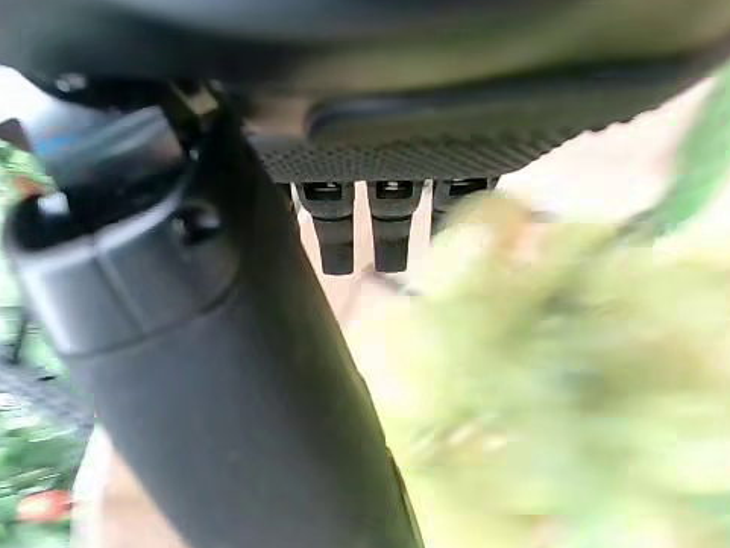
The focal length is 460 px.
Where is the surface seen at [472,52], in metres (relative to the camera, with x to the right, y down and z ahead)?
(0.011, -0.022, 0.048)

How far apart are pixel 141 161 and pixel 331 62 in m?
0.022

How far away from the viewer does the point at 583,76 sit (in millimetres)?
53

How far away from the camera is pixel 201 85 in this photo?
5.0 centimetres

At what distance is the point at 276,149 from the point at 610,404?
123 millimetres

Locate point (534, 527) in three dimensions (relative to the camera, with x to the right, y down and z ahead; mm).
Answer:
(55, 81, 145)

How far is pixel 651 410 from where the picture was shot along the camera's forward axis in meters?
0.133

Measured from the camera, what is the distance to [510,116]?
0.193ft

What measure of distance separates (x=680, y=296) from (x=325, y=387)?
0.121 metres

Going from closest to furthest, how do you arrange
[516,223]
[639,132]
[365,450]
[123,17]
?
[123,17] < [365,450] < [516,223] < [639,132]

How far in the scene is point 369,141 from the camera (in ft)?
0.218

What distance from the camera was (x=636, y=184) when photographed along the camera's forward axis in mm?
221

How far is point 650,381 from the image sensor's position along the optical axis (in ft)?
0.442

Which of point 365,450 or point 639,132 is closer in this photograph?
point 365,450

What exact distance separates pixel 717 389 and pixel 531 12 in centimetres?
13.4

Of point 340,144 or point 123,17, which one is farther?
point 340,144

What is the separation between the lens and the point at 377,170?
81 millimetres

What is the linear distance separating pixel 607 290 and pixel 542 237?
2.7 centimetres

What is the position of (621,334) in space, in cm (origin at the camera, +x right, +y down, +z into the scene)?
(7.5, 1.8, 13.9)

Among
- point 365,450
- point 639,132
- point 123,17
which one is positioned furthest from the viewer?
point 639,132

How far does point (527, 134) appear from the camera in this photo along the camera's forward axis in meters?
0.066
